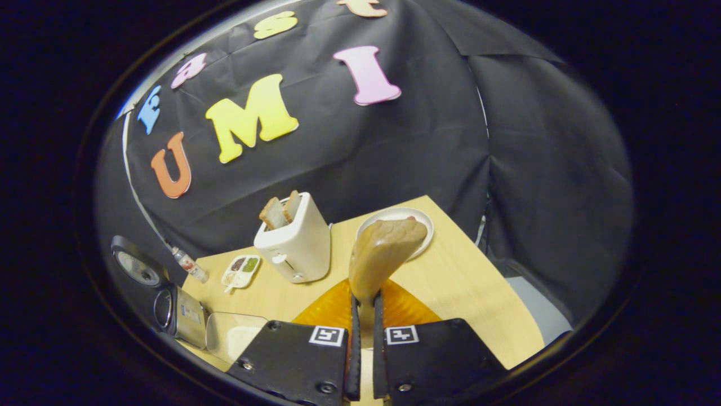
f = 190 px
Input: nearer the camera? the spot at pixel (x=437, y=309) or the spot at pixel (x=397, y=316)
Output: The spot at pixel (x=397, y=316).
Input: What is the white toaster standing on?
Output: The wooden table
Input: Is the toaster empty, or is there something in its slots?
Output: Bread is in it
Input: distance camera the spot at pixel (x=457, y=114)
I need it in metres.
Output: 0.565 metres.
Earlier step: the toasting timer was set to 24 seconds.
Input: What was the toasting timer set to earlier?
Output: 24 seconds
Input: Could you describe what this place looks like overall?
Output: A gripper with black fingers and square markers reaches over a light wooden table, holding a brown wooden-looking object. Kitchen things such as a white toaster, a plate and a small divided dish are set out on the table. Behind it hangs a black cloth decorated with colorful letters.
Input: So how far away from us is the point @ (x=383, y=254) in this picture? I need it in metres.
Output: 0.082 metres.
